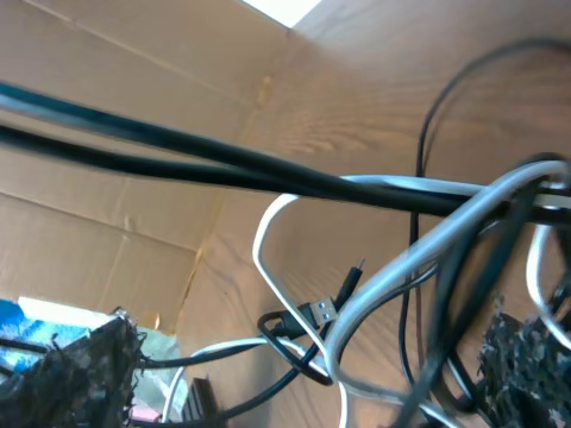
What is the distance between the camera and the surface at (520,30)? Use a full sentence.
From the viewpoint of this photo, the surface at (520,30) is 10.6 in away.
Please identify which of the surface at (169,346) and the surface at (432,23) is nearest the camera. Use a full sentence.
Checking the surface at (169,346) against the surface at (432,23), the one with less depth is the surface at (432,23).
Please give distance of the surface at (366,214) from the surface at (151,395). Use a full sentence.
The segment joining the surface at (366,214) and the surface at (151,395) has a length of 34.1 in.
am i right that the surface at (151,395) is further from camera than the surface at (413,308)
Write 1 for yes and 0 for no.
1
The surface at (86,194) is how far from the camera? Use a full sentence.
From the viewpoint of this photo, the surface at (86,194) is 34.1 in away.
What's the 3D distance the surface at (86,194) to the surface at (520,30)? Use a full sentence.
Measured point to point, the surface at (86,194) and the surface at (520,30) are 33.7 in apart.
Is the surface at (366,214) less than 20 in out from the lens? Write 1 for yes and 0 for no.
1
